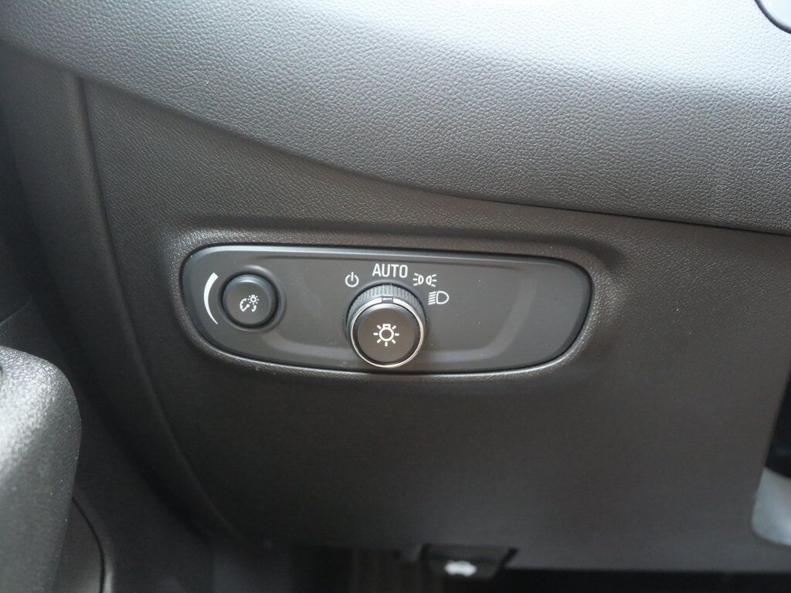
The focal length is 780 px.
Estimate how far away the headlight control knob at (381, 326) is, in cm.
31.9
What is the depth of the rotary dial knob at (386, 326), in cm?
31.9
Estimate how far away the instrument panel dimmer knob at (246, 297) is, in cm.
32.3
